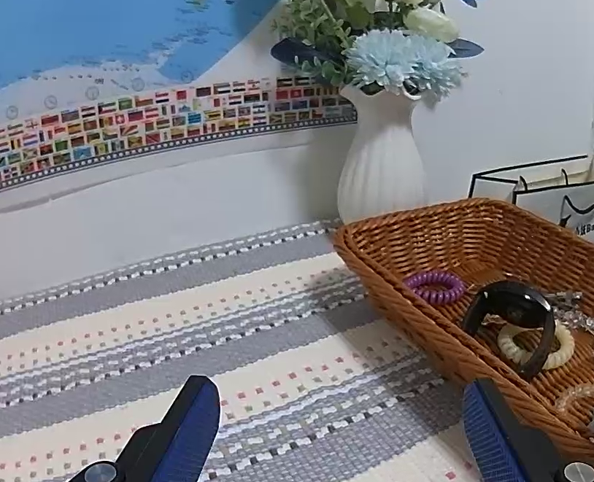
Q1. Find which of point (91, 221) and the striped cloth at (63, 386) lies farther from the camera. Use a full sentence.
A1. Of point (91, 221) and the striped cloth at (63, 386), the more remote from the camera is point (91, 221).

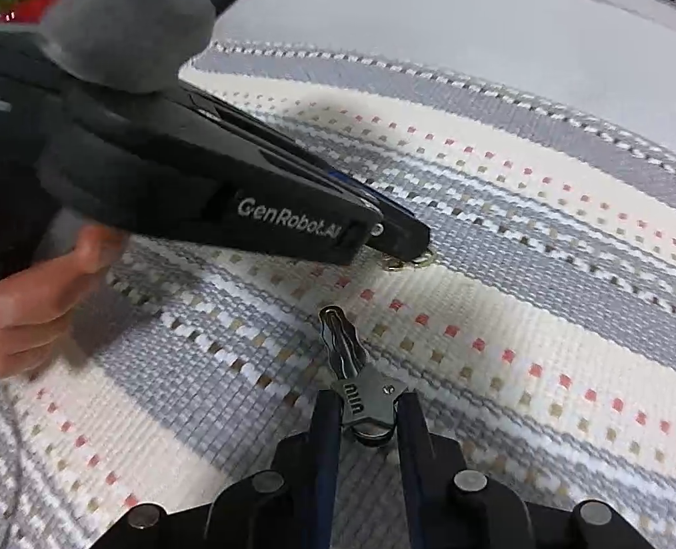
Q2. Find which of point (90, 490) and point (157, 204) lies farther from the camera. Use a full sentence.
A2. Of point (90, 490) and point (157, 204), the more remote from the camera is point (90, 490).

